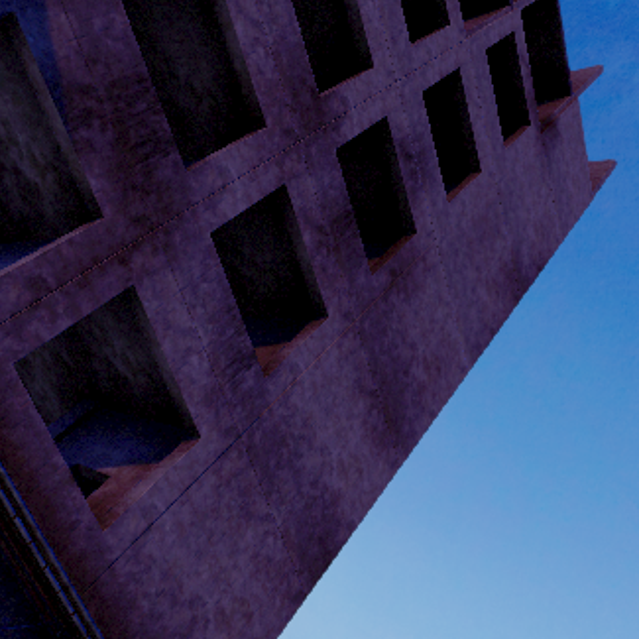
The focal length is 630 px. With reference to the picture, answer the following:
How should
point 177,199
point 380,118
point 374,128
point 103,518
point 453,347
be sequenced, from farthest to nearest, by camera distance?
point 453,347
point 374,128
point 380,118
point 177,199
point 103,518

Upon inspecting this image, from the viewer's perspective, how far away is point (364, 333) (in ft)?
46.4

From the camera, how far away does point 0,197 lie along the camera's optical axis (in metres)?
10.9

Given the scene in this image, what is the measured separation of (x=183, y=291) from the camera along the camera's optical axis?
9913 millimetres

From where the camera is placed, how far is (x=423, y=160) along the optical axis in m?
16.0

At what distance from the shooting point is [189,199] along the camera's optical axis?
9935 millimetres

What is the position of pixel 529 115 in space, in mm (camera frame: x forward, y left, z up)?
(21170, -6376, 6468)

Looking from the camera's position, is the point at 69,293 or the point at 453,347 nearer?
the point at 69,293

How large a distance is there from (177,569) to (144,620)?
897 millimetres

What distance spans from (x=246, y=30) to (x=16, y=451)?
26.1ft

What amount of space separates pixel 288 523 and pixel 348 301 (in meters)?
4.66

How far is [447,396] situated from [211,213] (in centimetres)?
936

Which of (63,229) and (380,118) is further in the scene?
(380,118)

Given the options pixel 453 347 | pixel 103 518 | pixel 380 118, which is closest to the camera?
pixel 103 518

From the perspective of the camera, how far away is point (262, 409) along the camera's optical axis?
37.9ft

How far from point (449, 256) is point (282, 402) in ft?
23.9

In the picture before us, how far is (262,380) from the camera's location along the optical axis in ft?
37.8

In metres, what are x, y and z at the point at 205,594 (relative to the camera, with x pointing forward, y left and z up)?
(10.57, 1.97, -4.63)

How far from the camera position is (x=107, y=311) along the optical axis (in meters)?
10.9

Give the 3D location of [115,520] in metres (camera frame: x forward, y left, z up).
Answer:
(9.02, 3.05, -2.97)

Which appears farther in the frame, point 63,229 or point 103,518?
point 63,229

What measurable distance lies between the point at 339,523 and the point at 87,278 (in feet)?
26.1

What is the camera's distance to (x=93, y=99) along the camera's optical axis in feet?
27.5
